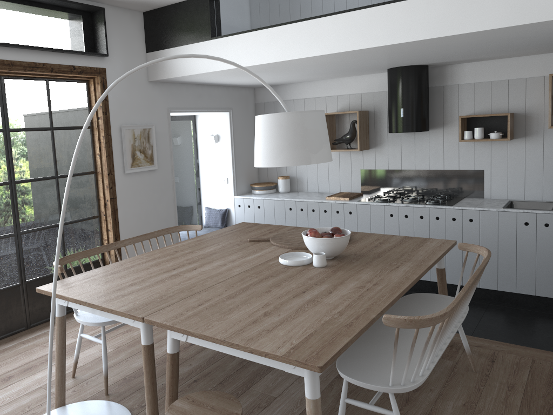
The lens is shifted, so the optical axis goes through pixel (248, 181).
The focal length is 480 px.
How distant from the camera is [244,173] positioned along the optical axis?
20.8 ft

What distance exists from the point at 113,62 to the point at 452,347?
379 centimetres

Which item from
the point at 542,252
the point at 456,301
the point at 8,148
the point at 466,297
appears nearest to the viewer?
the point at 456,301

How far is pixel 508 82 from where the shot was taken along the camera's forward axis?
4695 millimetres

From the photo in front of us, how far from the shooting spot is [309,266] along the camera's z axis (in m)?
2.91

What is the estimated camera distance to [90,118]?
97.3 inches

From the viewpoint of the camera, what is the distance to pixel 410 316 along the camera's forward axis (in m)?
1.94

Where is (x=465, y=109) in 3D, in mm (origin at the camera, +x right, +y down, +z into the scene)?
(2247, -752, 4950)

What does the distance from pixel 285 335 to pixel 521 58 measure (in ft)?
13.3

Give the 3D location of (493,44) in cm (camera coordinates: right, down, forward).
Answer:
(189, -107, 370)

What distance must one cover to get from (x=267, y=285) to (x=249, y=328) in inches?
21.9

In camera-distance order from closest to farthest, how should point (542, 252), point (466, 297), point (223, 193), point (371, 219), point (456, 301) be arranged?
point (456, 301)
point (466, 297)
point (542, 252)
point (371, 219)
point (223, 193)

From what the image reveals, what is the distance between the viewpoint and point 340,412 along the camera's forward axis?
7.36ft

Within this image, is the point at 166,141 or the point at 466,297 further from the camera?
the point at 166,141

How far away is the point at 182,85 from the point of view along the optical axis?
5356mm

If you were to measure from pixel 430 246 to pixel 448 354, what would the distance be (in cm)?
76

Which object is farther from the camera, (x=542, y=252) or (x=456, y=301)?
(x=542, y=252)

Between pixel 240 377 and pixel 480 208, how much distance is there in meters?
2.79

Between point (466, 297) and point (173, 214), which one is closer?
point (466, 297)

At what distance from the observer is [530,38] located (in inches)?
138

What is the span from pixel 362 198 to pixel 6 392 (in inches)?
153

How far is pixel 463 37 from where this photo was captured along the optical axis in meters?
3.32

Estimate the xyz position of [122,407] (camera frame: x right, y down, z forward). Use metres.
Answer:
(-0.75, 1.33, 2.82)
